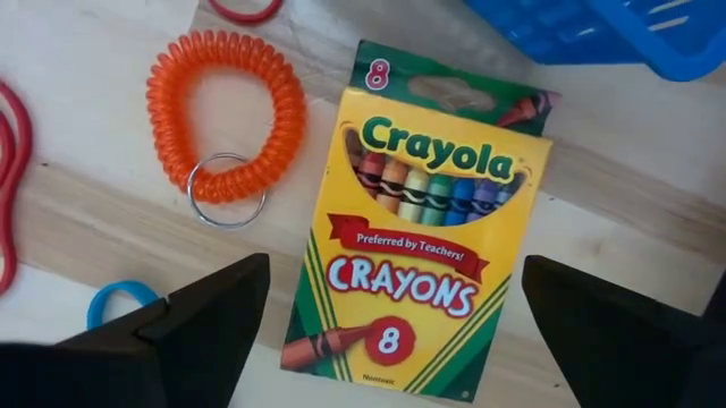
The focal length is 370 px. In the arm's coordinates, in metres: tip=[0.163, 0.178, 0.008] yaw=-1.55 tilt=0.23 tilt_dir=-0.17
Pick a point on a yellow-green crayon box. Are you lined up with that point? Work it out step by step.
Yellow-green crayon box: at (425, 221)
Spot straight below the gripper: (393, 255)
Error right in the image ~ 0.010 m
Error up in the image ~ 0.011 m
Image right, in the arm's axes = (cos(yaw), sin(yaw)) = (cos(-1.55), sin(-1.55)) = (0.021, -1.000)
Image up, in the arm's axes = (-sin(yaw), cos(yaw)) = (1.000, 0.021)
Move = error right * image right + error up * image up = 0.010 * (0.021, -1.000) + 0.011 * (1.000, 0.021) = (0.011, -0.010) m
New position = tip + move = (0.163, 0.178) + (0.011, -0.010) = (0.174, 0.168) m
Distance to move = sqrt(0.011**2 + (-0.010)**2) = 0.015 m
Lined up (within 0.02 m)? 0.015 < 0.02, so yes
